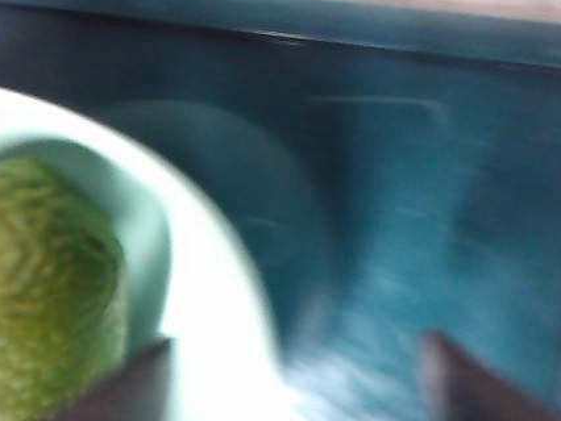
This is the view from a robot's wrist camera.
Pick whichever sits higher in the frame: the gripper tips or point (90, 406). In the frame, the gripper tips appear higher than point (90, 406).
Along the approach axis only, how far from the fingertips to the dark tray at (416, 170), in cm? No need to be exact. 4 centimetres along the approach axis.
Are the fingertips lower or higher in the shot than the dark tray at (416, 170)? In the shot, the fingertips appear lower than the dark tray at (416, 170).
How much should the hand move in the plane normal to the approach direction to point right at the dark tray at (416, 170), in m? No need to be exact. Move 0.03 metres right and 0.03 metres up.
